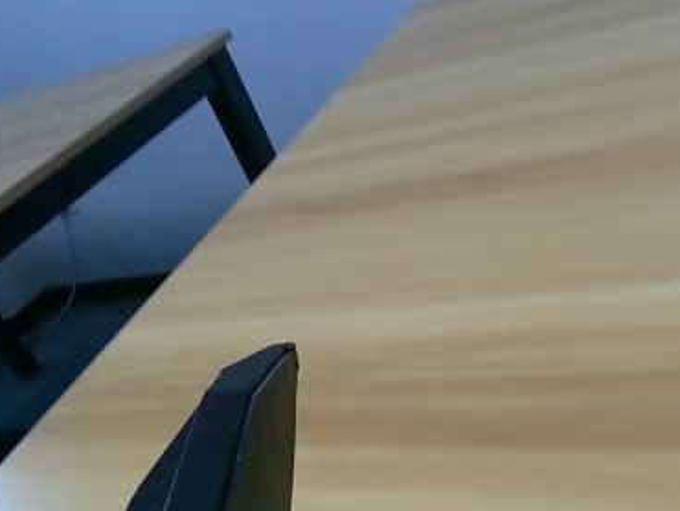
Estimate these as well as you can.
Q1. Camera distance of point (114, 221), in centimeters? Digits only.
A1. 209.6

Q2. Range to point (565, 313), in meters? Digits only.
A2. 0.288

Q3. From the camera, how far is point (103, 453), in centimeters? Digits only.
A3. 33.3

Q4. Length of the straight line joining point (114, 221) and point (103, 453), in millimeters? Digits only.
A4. 1845

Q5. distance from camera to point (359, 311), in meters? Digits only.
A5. 0.351

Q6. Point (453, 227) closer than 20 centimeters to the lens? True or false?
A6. false

